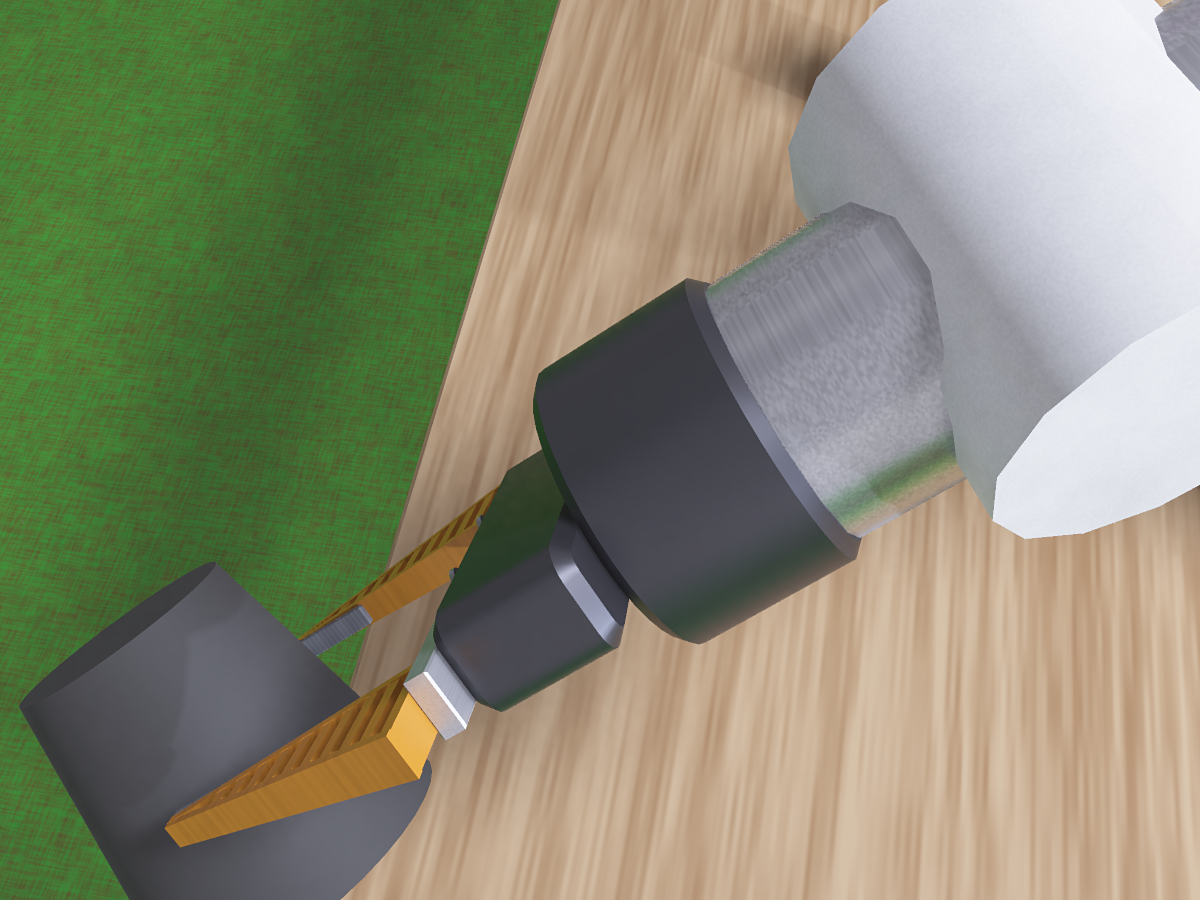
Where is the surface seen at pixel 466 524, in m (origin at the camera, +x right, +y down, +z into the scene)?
(-0.038, 0.021, 0.377)

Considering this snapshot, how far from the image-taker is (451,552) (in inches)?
14.58

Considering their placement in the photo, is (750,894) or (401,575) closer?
(401,575)

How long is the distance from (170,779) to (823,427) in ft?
0.561

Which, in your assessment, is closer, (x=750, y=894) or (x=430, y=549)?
(x=430, y=549)

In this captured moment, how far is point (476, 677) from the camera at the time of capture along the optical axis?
0.897 ft

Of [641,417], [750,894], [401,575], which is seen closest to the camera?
[641,417]

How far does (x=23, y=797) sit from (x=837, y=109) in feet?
4.635

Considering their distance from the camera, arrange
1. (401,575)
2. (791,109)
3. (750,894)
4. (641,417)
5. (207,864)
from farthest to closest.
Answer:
(791,109)
(750,894)
(401,575)
(207,864)
(641,417)

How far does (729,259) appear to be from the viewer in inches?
24.40

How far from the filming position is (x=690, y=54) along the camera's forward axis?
2.282 feet

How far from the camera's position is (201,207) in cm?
190.6

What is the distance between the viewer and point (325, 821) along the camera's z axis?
0.319 metres

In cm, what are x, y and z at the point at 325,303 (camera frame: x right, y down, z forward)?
(-37.1, -19.8, 180.9)

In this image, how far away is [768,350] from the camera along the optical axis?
273 mm

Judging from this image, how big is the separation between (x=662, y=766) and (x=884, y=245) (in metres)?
0.272

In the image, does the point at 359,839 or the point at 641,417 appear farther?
the point at 359,839

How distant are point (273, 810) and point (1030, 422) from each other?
170 mm

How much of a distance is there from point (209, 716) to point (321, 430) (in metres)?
1.410

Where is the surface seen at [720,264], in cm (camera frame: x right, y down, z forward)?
(5.6, -8.6, 61.8)

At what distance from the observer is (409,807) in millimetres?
335

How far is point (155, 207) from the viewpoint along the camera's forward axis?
6.256 feet

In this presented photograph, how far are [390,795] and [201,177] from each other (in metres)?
1.756
